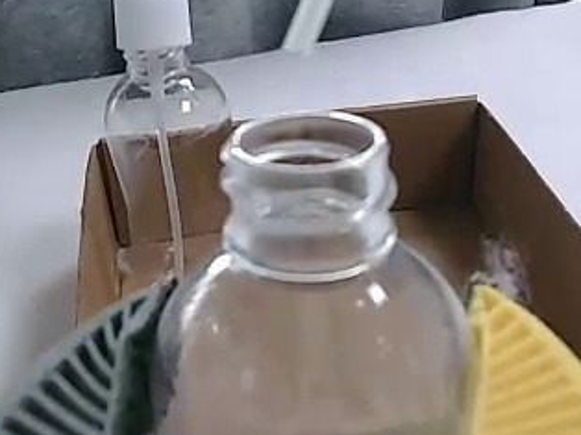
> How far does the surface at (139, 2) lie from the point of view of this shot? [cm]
25.4 cm
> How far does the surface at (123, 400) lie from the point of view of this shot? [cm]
9.9 cm
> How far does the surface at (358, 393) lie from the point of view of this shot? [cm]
10.0 cm
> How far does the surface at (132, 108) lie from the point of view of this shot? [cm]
28.0 cm
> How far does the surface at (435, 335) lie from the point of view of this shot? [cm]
10.6 cm
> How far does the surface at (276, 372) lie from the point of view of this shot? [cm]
9.9 cm
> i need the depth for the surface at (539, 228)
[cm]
32.7 cm
